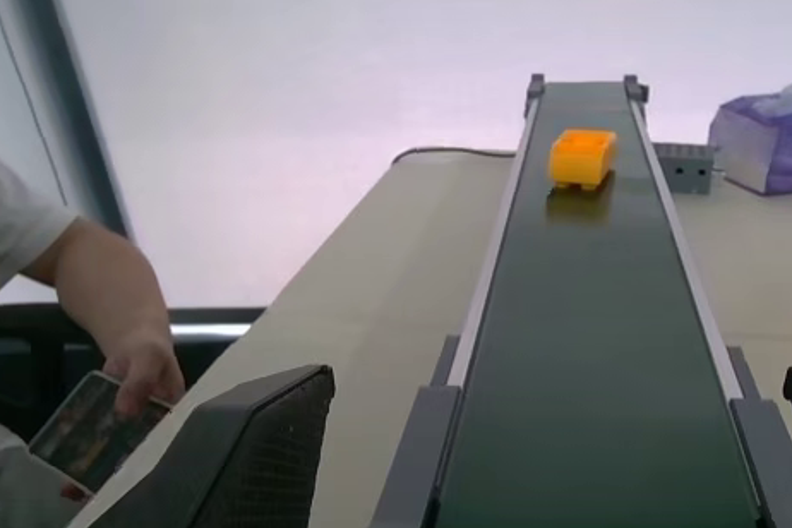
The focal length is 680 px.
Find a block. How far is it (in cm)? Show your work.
Location: (580, 162)
Opposite edges: (551, 155), (611, 162)
Size in the image = sqrt((611 - 551)^2 + (162 - 155)^2) = 60 px
Physical size ≈ 3.6 cm
Distance = focal length * physical size / size in the image = 680 * 3.6 / 60 = 40.8 cm
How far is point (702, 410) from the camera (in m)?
0.205
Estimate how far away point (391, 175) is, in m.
0.691
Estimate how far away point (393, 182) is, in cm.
66.8
